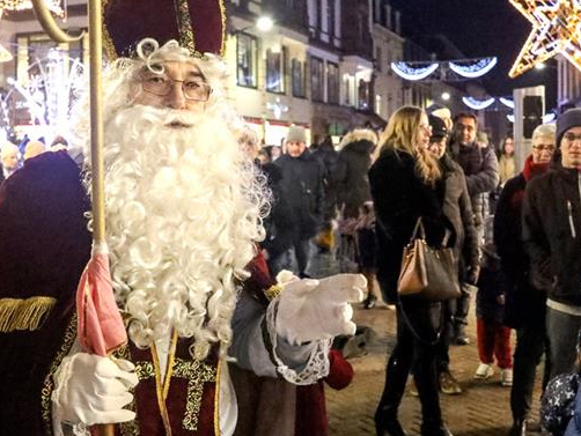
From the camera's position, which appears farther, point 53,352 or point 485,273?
point 485,273

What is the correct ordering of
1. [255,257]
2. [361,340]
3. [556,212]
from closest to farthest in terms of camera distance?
[255,257], [556,212], [361,340]

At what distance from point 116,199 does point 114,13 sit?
0.61 meters

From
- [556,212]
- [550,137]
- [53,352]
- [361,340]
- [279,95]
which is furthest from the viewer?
[279,95]

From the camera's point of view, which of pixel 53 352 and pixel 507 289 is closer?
pixel 53 352

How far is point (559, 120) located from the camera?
203 inches

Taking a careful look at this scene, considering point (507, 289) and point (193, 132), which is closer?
point (193, 132)

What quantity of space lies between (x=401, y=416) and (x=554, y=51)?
4.30m

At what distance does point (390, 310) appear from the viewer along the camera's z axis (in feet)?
32.4

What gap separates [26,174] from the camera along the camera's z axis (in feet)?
7.61

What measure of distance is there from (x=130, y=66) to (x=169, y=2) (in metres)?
0.24

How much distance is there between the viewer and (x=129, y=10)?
2.50 m

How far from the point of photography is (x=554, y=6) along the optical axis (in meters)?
7.89

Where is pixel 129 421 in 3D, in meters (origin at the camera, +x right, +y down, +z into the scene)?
(-0.45, 0.56, 2.25)

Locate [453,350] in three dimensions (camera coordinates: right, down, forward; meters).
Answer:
(1.55, 1.26, 7.81)

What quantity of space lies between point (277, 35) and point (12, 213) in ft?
110

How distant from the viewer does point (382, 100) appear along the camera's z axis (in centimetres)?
5430

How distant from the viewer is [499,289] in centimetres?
658

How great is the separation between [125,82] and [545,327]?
12.5 ft

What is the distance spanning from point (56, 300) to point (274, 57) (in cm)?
3356

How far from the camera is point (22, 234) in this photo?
2230mm

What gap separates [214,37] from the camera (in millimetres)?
2591

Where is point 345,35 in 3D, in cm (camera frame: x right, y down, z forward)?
(307, -1021, 4469)
